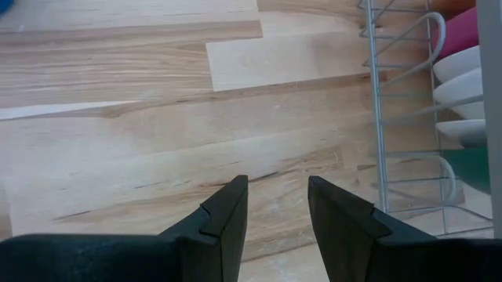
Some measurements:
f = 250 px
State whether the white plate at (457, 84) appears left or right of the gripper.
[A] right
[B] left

A

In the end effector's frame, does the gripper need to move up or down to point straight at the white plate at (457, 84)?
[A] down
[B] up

B

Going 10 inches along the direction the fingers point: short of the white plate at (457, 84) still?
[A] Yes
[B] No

B

